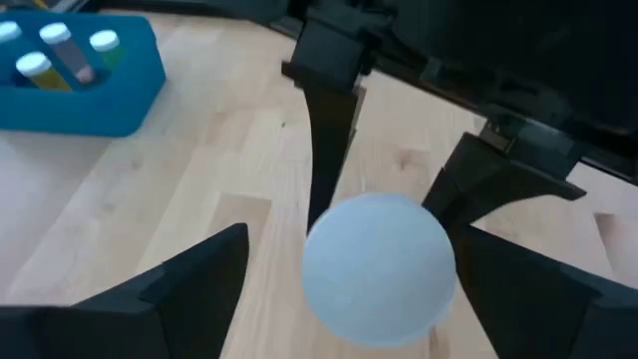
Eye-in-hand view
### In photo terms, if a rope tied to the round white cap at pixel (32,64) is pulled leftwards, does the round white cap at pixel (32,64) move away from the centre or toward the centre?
Away from the centre

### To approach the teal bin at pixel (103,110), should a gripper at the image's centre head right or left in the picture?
Left

